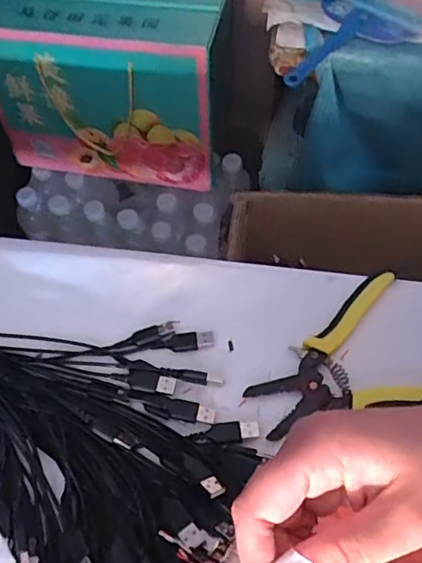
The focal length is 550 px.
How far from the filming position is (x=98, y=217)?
893 mm

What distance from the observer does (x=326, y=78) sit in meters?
0.60

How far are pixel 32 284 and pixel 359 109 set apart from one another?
0.40m

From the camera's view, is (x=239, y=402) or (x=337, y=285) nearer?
(x=239, y=402)

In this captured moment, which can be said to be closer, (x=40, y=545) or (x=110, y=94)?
(x=40, y=545)

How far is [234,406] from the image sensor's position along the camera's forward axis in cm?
38.9

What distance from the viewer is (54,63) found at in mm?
743

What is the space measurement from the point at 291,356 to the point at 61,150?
1.993 feet

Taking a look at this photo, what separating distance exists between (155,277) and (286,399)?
150mm

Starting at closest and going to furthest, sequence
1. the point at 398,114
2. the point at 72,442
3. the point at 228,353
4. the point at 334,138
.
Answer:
the point at 72,442
the point at 228,353
the point at 398,114
the point at 334,138

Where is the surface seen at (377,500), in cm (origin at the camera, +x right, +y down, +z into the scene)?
(6.9, 9.0, 22.0)

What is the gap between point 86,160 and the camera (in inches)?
34.58

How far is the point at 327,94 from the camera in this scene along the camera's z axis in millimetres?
617

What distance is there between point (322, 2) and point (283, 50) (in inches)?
2.54

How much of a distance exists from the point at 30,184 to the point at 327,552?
0.85m

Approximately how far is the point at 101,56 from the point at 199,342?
1.490ft

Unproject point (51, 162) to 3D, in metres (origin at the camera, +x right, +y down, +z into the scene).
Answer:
(-0.256, -0.187, 0.900)

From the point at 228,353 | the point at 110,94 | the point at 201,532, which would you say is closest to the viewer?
the point at 201,532

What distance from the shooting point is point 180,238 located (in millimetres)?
852

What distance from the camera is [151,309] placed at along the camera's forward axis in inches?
17.33

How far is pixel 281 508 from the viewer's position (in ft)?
0.71

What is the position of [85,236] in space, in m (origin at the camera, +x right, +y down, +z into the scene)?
(-0.207, -0.072, 0.918)

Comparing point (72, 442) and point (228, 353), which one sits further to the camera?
point (228, 353)
